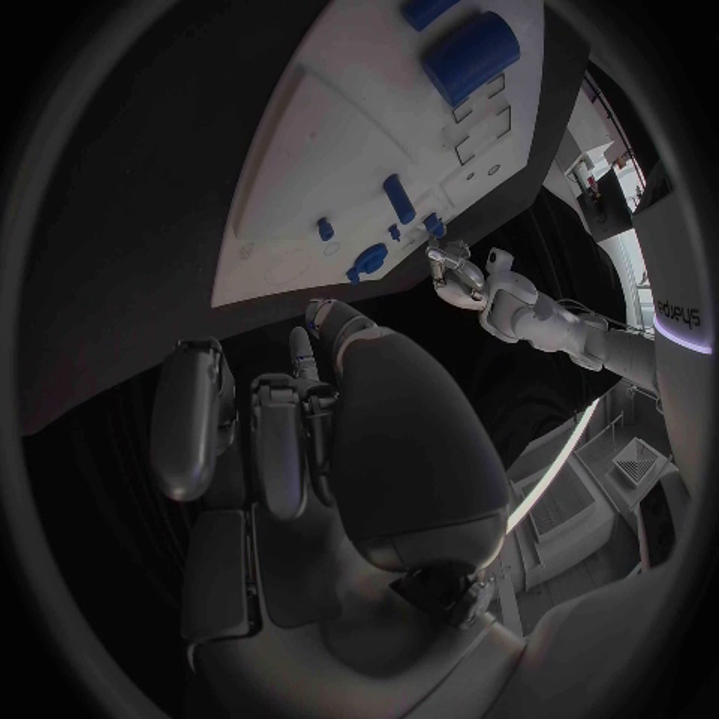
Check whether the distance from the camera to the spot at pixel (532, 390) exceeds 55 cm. yes
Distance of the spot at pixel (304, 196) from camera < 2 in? no
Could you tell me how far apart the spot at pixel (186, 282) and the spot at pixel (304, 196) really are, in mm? ~128 mm
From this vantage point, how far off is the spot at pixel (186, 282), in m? ~0.144 m
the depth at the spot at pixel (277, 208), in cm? ~12.3 cm
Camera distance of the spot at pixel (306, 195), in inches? ~5.0 in
